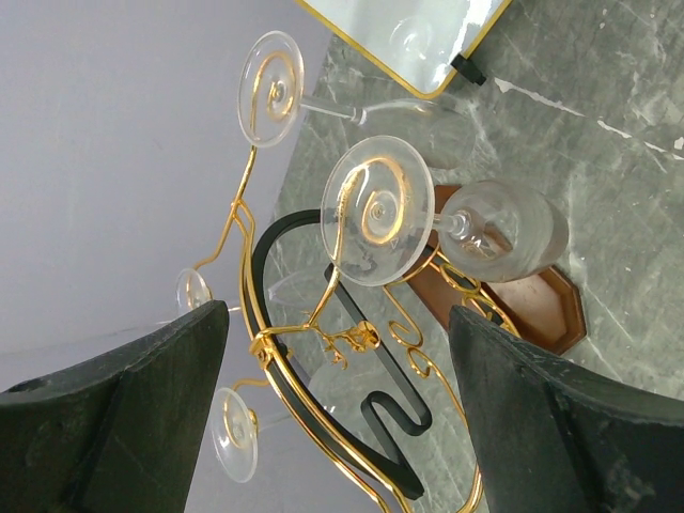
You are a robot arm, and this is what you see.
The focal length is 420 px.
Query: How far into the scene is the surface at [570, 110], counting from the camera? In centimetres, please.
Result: 37.8 cm
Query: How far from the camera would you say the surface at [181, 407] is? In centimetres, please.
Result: 10.8 cm
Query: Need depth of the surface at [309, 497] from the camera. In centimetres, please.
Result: 55.5 cm
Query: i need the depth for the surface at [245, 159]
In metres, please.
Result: 0.634 m
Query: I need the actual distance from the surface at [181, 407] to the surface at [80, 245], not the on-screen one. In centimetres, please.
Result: 54.2 cm
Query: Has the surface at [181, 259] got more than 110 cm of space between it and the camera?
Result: no
